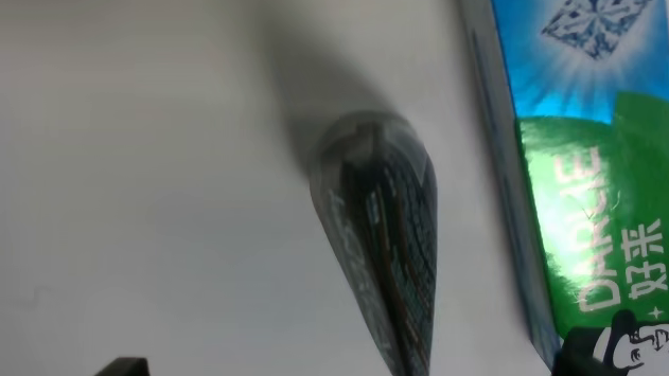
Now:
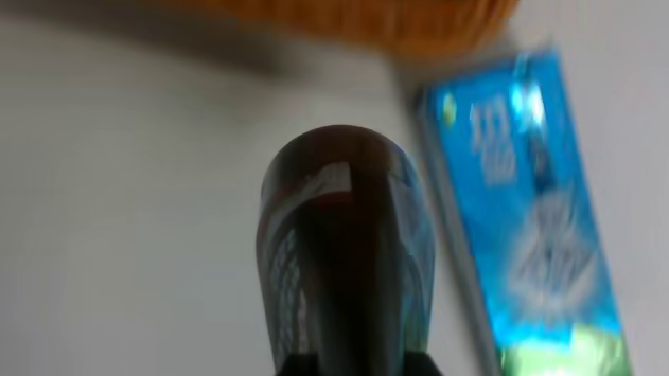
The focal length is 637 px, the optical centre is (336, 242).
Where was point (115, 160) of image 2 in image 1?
out of view
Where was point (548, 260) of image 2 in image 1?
[594, 5]
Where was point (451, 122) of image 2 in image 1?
out of view
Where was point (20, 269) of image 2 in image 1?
out of view
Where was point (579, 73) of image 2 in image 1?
out of view
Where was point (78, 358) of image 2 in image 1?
out of view
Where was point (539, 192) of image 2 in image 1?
out of view
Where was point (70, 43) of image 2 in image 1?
out of view
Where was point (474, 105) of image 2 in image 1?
out of view
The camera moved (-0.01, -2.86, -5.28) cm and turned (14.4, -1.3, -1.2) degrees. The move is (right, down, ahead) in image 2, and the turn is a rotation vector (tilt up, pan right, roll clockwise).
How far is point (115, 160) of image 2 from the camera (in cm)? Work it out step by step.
Match in image 1: out of view, so can't triangulate
Depth by eye ≈ 31.4 cm
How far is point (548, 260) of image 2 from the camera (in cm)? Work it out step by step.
Match in image 1: (594, 5)
Lens distortion: small
Without the rotation = (594, 5) rotated by (-14.4, 1.3, 1.2) degrees = (599, 179)
Shift in y = 179 − 260 = -81 px
Pixels from centre = 179 − 242 = -63 px
Depth = (focal length × move down − pixels from centre × move ahead) / shift = (637 × (-2.86) − (-63) × (-5.28)) / (-81) = (-1821.82 − 332.64) / (-81) = -2154.46 / (-81) = 26.6 cm
